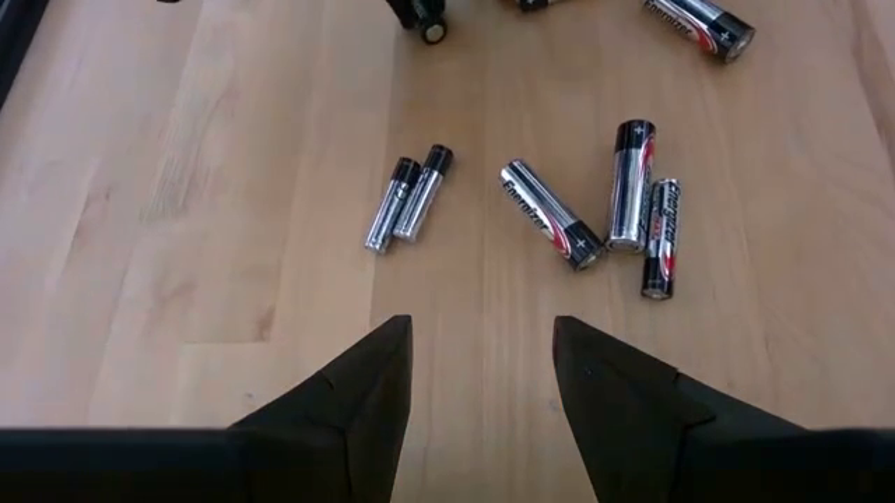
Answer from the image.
Input: Locate the thin dark battery at (x=660, y=267) first; is the silver-and-black battery at (x=406, y=173) on its left or right side in the image?
Output: Left
Input: To reach the silver-and-black battery at (x=406, y=173), which way would the silvery battery at (x=635, y=139) need to slide across the image, right or left?
Output: Left
Input: Check this for me: is the silvery battery at (x=635, y=139) narrower than 30 mm? True or false?
Output: True
